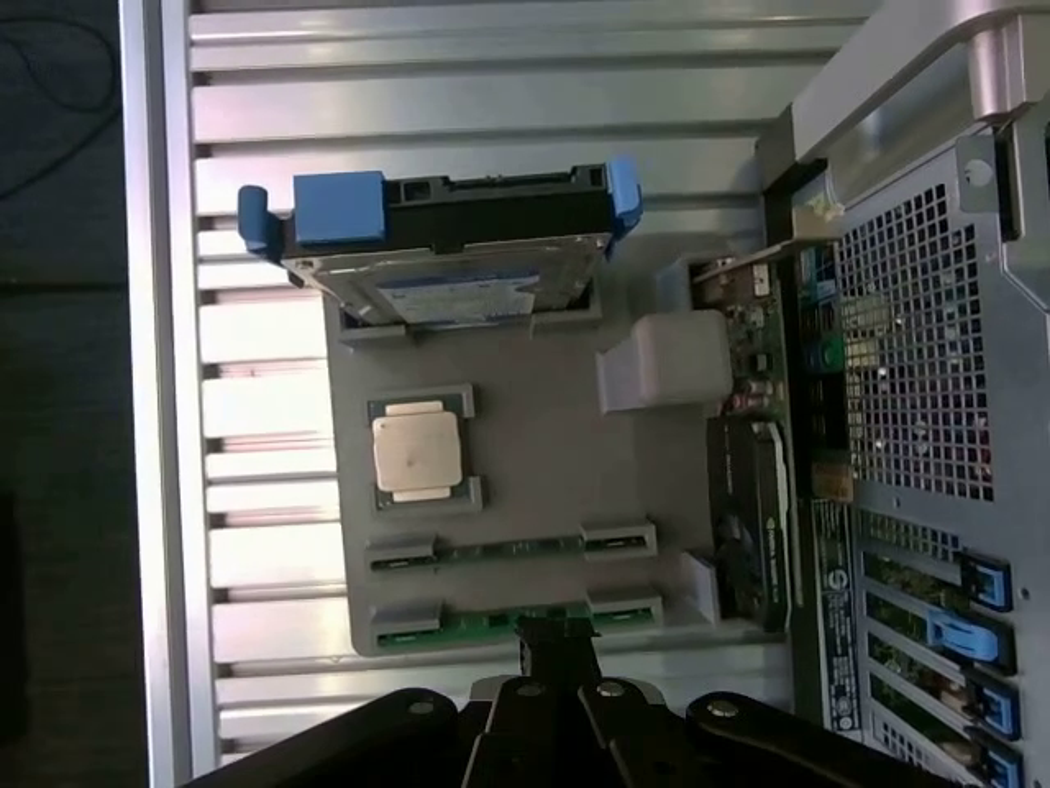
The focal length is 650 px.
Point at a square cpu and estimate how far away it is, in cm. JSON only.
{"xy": [415, 448], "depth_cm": 32.5}
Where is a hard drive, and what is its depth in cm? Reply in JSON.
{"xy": [443, 247], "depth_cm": 19.4}
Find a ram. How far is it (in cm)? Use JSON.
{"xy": [468, 619], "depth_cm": 33.0}
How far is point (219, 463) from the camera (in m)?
0.344
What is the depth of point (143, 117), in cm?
34.7
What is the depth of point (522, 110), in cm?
35.4
